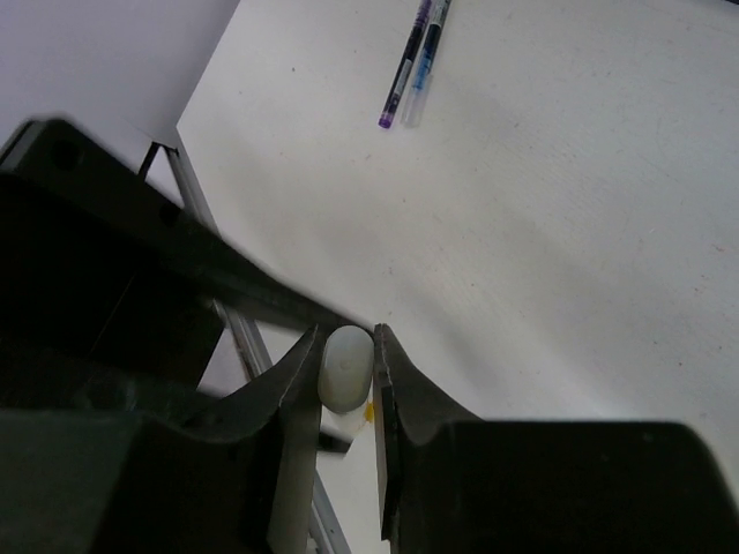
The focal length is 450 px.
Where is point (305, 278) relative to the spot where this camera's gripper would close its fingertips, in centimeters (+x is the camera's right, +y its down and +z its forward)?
(-5.4, -2.1, 27.7)

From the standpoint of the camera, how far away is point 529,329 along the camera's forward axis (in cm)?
26.8

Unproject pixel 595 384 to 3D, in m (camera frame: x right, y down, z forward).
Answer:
(0.119, 0.053, 0.237)

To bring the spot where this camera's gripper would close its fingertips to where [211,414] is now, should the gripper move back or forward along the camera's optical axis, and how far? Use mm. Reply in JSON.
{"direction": "back", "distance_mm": 73}

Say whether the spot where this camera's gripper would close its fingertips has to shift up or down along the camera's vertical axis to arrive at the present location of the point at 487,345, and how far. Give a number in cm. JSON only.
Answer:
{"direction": "down", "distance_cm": 2.2}

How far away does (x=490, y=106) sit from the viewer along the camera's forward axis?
0.32 metres

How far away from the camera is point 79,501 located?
0.03 metres

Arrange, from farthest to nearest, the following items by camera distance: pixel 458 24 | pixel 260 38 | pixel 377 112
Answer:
pixel 260 38
pixel 377 112
pixel 458 24

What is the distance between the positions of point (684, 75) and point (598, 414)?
185 millimetres

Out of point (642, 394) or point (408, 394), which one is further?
point (642, 394)

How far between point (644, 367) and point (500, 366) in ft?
0.26

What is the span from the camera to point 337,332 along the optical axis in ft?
0.42

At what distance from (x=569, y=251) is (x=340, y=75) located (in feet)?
1.01

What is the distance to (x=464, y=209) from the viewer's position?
31.6 cm

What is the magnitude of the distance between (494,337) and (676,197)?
0.12 meters

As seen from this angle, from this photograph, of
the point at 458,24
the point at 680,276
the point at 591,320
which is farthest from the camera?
the point at 458,24

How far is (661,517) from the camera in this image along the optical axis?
0.03 meters

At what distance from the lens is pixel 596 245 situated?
0.823 ft

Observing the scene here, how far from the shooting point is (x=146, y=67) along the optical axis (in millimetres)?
698

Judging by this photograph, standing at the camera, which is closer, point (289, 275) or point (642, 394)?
point (642, 394)

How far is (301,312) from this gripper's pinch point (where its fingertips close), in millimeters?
23

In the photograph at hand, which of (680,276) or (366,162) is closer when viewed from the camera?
(680,276)

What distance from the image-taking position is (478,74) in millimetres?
332

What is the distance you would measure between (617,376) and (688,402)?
3.2cm

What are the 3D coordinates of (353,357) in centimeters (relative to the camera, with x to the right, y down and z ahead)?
(-0.4, 2.0, 12.3)

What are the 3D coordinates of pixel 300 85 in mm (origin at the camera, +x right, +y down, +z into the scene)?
(-77, -219, 499)

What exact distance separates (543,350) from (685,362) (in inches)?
2.71
